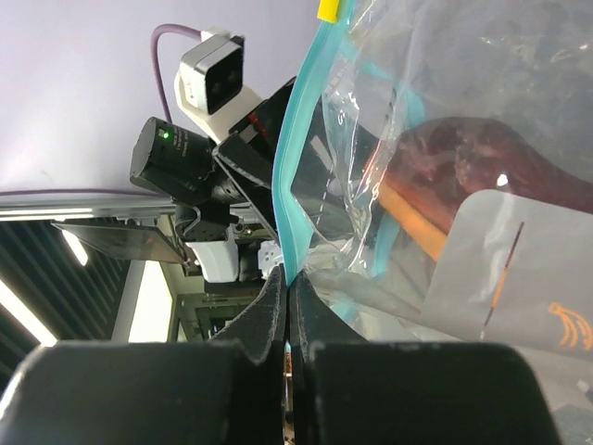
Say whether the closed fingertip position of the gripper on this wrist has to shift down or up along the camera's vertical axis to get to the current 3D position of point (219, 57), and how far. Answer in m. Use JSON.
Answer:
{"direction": "up", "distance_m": 0.140}

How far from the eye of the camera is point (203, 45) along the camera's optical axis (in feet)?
0.86

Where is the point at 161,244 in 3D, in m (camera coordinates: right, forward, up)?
(-0.341, 0.927, -0.053)

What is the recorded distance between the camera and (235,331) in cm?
8.3

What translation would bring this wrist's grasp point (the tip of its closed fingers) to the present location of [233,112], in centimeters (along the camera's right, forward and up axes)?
(-4.8, 15.1, 11.2)

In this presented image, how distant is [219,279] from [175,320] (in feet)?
14.39

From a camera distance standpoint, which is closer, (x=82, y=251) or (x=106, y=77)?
(x=106, y=77)

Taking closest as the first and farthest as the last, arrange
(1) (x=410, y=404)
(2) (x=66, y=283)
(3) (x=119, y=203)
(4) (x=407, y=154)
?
1. (1) (x=410, y=404)
2. (4) (x=407, y=154)
3. (3) (x=119, y=203)
4. (2) (x=66, y=283)

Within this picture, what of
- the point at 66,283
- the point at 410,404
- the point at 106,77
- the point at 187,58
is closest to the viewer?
the point at 410,404

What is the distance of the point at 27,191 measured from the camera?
817mm

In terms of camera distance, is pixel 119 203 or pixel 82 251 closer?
pixel 119 203

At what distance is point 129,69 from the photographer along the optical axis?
628 millimetres

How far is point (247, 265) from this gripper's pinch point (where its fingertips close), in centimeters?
44.4

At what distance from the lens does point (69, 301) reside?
3.23 m

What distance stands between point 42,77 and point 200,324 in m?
4.28

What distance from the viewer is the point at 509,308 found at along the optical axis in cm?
16.2

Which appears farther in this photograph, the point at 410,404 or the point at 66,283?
the point at 66,283

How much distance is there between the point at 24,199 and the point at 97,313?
3.27m

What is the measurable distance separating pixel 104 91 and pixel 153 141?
0.44 m

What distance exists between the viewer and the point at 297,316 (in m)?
0.10

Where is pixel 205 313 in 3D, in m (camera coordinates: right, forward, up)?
(-1.116, 4.509, -1.125)

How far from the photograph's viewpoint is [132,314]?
3.97 meters

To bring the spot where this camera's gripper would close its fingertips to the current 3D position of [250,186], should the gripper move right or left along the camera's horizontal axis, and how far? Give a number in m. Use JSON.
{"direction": "left", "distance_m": 0.031}

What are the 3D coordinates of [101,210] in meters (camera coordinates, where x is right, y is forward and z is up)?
(-0.447, 0.832, 0.029)

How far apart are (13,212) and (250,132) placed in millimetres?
793

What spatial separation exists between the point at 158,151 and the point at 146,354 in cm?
31.1

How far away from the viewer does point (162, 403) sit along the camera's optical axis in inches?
1.21
